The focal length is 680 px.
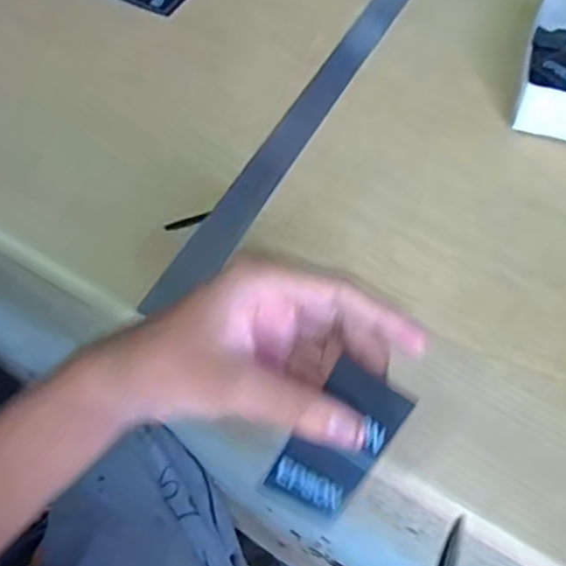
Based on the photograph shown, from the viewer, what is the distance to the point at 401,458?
355mm

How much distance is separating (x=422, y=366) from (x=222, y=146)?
30.8 centimetres

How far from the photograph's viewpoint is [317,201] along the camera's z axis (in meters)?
0.462

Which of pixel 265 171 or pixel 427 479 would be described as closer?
pixel 427 479

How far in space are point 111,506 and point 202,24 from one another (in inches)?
16.19

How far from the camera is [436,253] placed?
43.6 centimetres

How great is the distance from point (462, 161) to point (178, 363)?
0.277 metres

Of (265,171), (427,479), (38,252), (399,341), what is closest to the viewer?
(399,341)

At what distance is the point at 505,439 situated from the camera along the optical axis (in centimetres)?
36.3

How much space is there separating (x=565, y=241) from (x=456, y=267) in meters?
0.079

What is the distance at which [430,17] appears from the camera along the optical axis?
58.5 centimetres

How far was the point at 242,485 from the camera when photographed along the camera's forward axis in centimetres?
74.4

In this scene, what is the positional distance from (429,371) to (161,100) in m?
0.343

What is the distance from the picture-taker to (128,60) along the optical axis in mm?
597

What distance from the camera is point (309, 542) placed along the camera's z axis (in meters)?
0.734

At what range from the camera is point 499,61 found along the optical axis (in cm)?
54.6

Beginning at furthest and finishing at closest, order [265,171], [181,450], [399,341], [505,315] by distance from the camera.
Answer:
[181,450]
[265,171]
[505,315]
[399,341]

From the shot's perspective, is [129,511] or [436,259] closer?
[436,259]

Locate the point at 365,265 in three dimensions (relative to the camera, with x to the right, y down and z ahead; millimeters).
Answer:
(52, -9, 423)

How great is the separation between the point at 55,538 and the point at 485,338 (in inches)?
16.35

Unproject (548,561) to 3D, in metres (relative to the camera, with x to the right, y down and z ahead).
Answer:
(0.133, 0.139, 0.314)

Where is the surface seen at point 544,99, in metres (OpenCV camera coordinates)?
(0.181, -0.123, 0.479)

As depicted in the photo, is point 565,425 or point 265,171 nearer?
point 565,425
